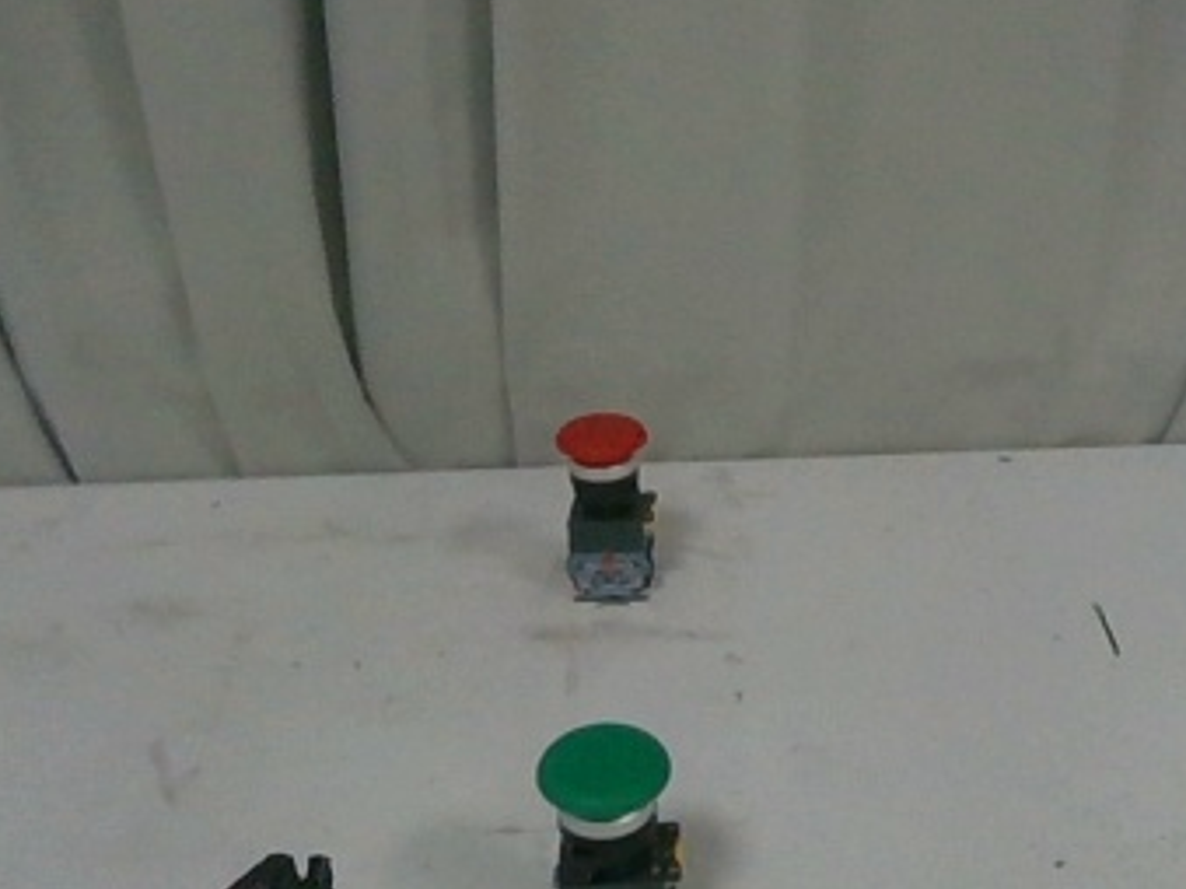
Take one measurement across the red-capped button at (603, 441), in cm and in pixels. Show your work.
Physical size ≈ 3.7 cm
Edge pixels: (558, 441), (645, 441)
Size in the image = 645 - 558 = 87 px
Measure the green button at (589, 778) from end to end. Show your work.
Physical size ≈ 3.8 cm
Edge pixels: (546, 800), (658, 744)
Size in the image = √((658 - 546)² + (800 - 744)²) = 125 px
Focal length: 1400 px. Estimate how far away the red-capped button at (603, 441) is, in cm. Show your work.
Distance from the camera = focal length · physical size / size in the image = 1400 · 3.7 / 87 = 59.5 cm
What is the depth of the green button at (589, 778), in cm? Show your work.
Distance from the camera = focal length · physical size / size in the image = 1400 · 3.8 / 125 = 42.6 cm
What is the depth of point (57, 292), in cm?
64.6
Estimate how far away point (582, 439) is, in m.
0.585
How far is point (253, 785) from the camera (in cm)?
51.7
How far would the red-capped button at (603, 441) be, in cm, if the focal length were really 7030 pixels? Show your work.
Distance from the camera = focal length · physical size / size in the image = 7030 · 3.7 / 87 = 299.0 cm
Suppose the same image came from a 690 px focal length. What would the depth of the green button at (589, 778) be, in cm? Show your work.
Distance from the camera = focal length · physical size / size in the image = 690 · 3.8 / 125 = 21.0 cm
